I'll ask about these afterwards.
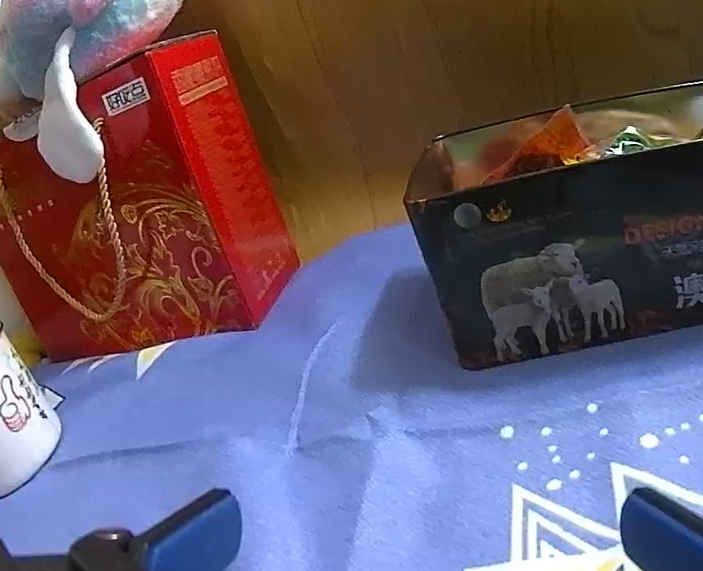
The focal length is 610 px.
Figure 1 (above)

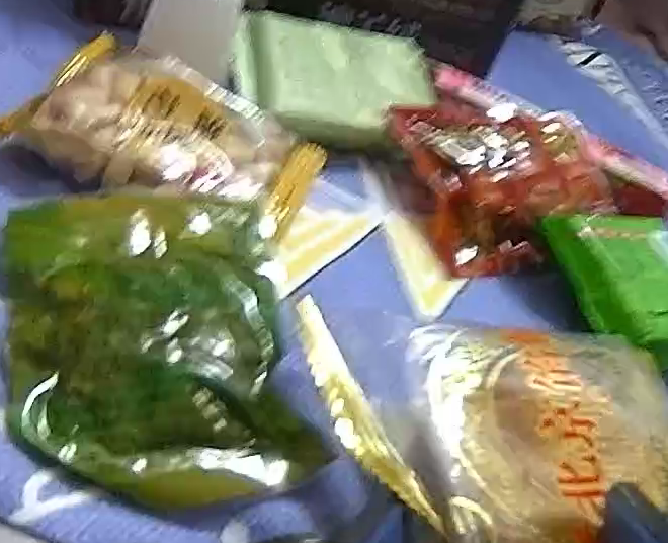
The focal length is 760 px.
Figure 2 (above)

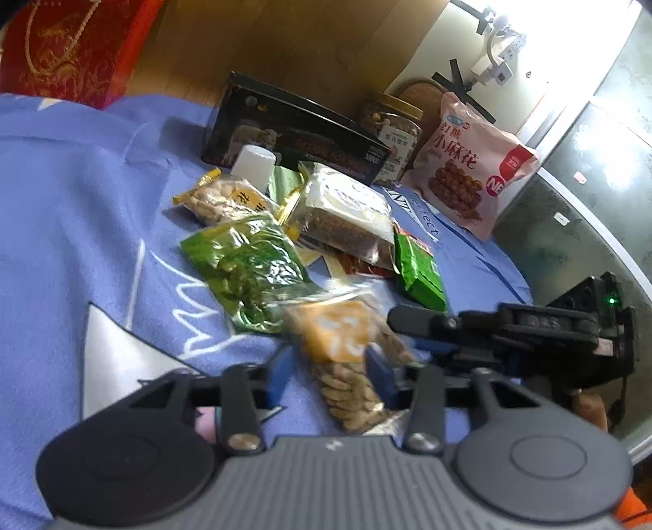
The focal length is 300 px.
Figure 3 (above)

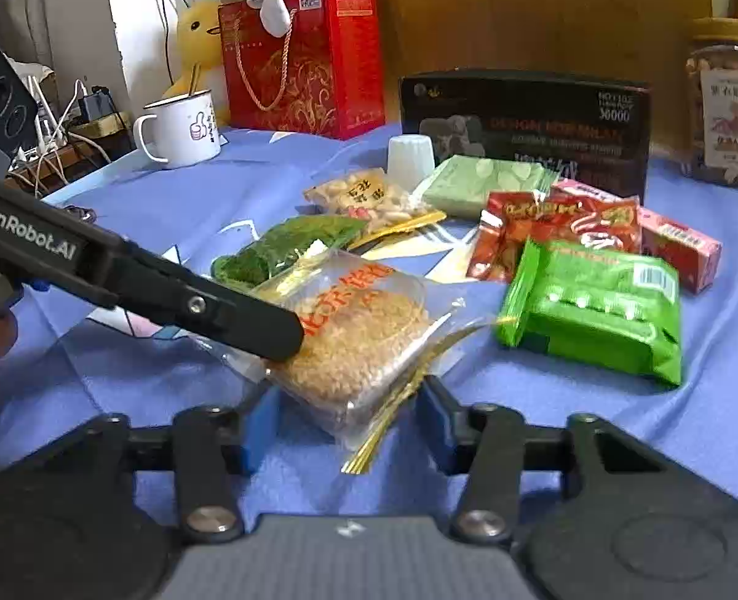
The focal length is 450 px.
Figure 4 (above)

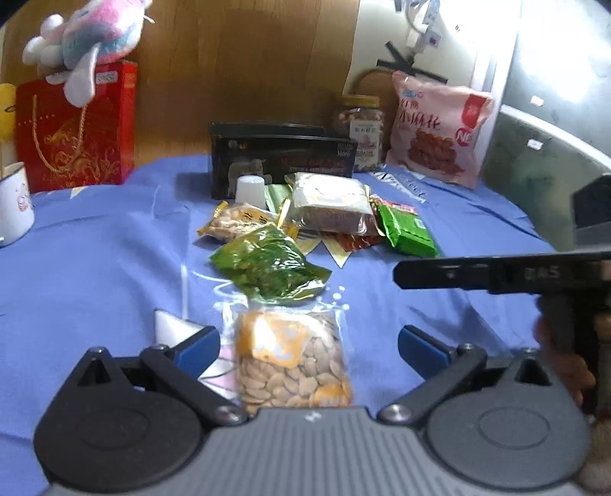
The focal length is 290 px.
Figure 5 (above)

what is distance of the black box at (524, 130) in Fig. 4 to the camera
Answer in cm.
31.3

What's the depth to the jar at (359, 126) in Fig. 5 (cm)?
49.5

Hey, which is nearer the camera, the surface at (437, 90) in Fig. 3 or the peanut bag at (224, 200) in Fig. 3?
peanut bag at (224, 200) in Fig. 3

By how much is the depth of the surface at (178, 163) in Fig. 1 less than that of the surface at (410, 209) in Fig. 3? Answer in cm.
11.8

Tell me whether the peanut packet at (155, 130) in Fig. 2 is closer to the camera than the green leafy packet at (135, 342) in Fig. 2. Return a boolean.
False

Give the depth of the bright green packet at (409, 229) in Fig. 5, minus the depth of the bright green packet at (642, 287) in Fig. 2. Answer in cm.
6.7

